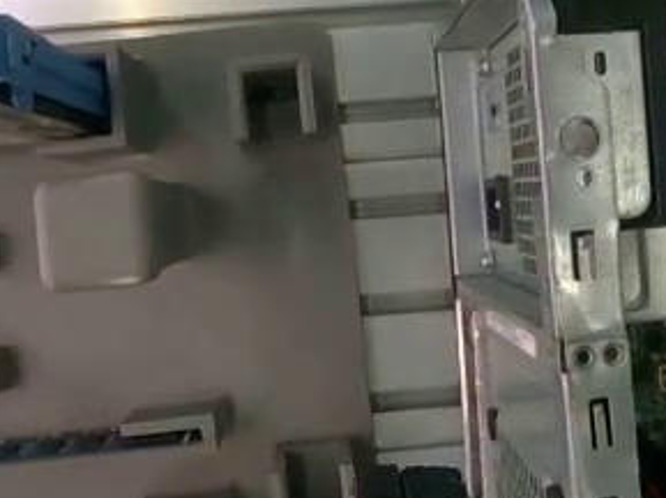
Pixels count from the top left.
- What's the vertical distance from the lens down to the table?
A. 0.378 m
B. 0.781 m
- A. 0.378 m
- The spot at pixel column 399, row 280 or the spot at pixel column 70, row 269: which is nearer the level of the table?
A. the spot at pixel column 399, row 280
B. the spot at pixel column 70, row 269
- A. the spot at pixel column 399, row 280
